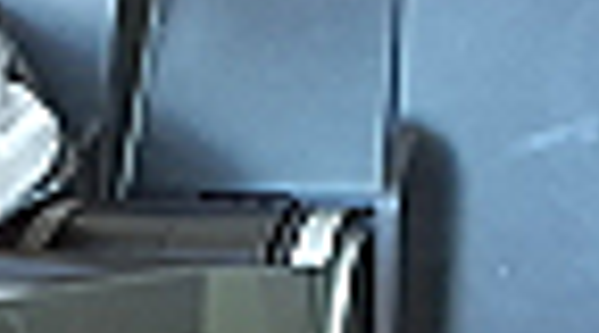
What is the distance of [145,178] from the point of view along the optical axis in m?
0.505

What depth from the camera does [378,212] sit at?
0.390 m

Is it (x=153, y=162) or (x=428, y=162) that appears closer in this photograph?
(x=428, y=162)

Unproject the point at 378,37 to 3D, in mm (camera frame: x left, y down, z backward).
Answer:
(-46, -76, -456)

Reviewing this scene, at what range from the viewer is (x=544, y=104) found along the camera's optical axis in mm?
411

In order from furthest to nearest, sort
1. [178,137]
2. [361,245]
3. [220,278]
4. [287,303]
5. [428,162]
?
1. [178,137]
2. [428,162]
3. [361,245]
4. [287,303]
5. [220,278]

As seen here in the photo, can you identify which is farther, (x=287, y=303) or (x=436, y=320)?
(x=436, y=320)

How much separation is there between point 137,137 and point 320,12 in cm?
14.9

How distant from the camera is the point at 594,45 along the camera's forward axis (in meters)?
0.409

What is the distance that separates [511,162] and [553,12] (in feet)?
0.275

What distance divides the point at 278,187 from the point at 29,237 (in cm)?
15.1

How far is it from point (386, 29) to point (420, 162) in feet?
0.282

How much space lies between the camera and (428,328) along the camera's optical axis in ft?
1.327

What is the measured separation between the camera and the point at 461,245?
409 millimetres

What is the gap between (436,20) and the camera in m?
0.437

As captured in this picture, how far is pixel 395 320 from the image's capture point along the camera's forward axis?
1.263ft

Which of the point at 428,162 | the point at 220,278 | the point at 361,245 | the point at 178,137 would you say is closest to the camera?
the point at 220,278

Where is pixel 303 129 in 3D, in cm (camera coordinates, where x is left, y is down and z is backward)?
(-0.2, -2.3, -46.6)

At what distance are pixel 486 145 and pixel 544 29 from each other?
70 mm

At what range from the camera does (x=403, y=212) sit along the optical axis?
1.377 ft

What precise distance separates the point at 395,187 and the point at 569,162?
9.2cm

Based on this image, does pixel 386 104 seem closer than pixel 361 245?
No

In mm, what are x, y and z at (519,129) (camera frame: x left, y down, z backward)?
(-118, -20, -412)
